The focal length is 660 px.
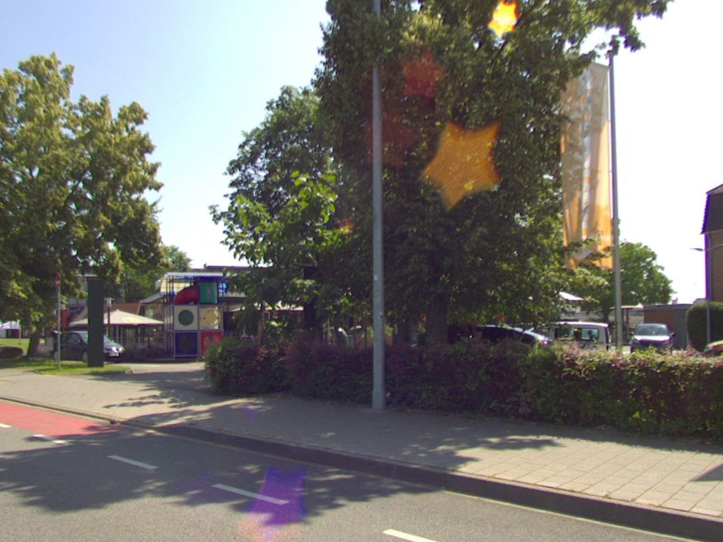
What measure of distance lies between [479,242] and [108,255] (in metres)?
17.5

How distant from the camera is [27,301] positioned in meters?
20.0

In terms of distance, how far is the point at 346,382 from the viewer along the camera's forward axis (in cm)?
1085

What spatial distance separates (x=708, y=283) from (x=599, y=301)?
176 ft

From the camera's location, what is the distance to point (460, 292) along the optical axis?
11.7m

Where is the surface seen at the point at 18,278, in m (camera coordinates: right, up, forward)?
(-10.61, -0.20, 19.30)

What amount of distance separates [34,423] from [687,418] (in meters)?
9.24

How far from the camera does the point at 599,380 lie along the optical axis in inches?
331

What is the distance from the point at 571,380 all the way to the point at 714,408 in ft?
5.16

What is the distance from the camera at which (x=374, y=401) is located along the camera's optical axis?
34.4 ft

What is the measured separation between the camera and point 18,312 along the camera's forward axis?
62.7ft

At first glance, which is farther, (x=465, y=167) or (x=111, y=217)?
(x=111, y=217)

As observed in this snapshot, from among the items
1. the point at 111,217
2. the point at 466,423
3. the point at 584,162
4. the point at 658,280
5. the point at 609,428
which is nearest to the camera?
the point at 609,428

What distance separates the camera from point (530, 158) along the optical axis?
10.1 metres

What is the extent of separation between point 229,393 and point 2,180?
46.8 ft

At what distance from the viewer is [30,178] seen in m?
22.8

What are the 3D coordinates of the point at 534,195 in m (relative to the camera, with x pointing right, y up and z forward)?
(2.75, 1.16, 10.99)

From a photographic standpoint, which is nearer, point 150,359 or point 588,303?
point 588,303

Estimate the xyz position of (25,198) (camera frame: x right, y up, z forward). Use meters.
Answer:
(-11.88, 2.51, 22.26)

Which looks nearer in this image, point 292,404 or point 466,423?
point 466,423

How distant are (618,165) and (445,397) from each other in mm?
5509

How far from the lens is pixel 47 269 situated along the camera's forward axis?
2190cm

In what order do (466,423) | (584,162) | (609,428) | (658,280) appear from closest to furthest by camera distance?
(609,428) → (466,423) → (584,162) → (658,280)
